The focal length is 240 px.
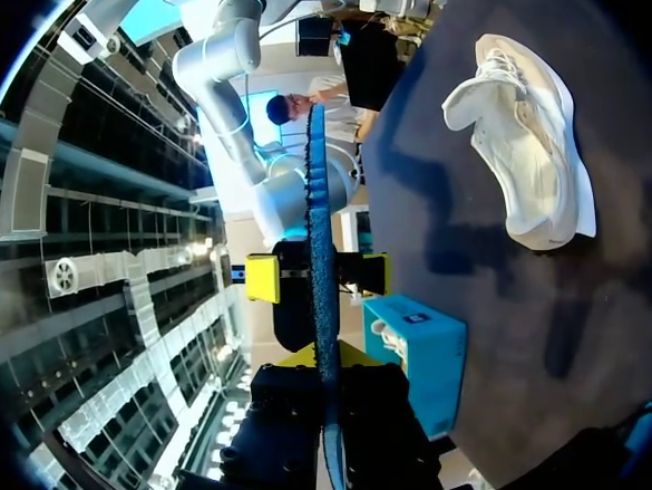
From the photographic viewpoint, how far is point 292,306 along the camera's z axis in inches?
8.55

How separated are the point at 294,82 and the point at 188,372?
21.966 feet

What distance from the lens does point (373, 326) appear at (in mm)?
668

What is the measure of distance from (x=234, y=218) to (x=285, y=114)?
1423 mm

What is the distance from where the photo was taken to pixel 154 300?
4365 mm

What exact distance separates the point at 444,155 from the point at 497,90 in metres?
0.252

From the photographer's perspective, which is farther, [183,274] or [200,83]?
[183,274]

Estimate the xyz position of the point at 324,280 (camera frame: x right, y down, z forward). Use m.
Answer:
(0.000, 0.011, 0.075)

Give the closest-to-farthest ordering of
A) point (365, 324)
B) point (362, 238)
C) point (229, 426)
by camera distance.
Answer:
point (365, 324), point (362, 238), point (229, 426)

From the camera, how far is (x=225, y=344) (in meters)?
6.899

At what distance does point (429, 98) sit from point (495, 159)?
0.335m

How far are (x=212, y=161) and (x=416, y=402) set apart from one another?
207.2cm

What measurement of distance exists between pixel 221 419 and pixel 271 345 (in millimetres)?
4962

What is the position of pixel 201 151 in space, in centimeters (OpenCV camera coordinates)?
(-390.8, -294.2, 622.4)

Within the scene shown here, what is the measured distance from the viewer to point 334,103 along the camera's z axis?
1.319m

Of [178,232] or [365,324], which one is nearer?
[365,324]

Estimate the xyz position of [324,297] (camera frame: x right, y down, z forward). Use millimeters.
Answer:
(0, 17, 75)

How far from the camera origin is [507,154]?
0.195 meters

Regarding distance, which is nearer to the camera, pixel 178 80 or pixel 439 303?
pixel 178 80

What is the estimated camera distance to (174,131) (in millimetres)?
5031

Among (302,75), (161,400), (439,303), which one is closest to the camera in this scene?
(439,303)

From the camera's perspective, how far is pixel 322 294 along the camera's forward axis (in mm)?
75

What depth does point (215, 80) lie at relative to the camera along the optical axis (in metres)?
0.370
